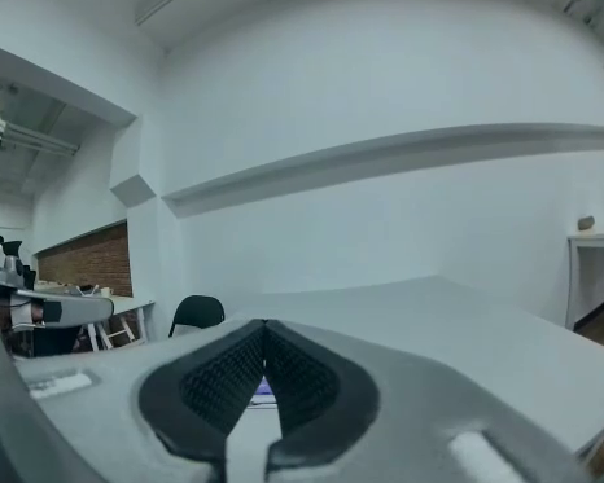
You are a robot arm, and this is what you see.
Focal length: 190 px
The surface at [213, 306] has a depth from the camera of 0.95 metres.
The distance from the camera to the surface at [384, 263] comes out to 0.99 metres.
The camera sees the surface at [141, 65] at a depth of 0.89 metres.
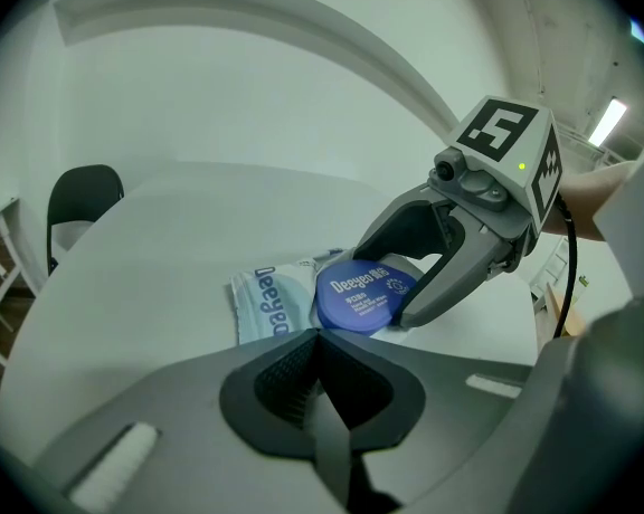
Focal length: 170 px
The surface at [472, 246] has a depth from the camera of 0.09 metres.
The distance from the camera to the surface at [173, 180] comes out to 0.31 metres.
The camera sees the surface at [344, 292] at a depth of 0.13 metres.
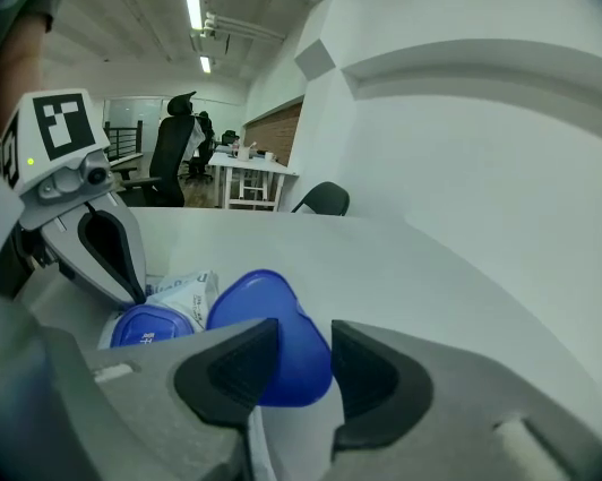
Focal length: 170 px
The pack near [186, 289] has a depth from the camera of 0.14 metres.
The distance from the camera to the surface at [445, 282] comes out to 0.29 metres.
The camera sees the surface at [243, 116] at a depth of 4.32 metres.
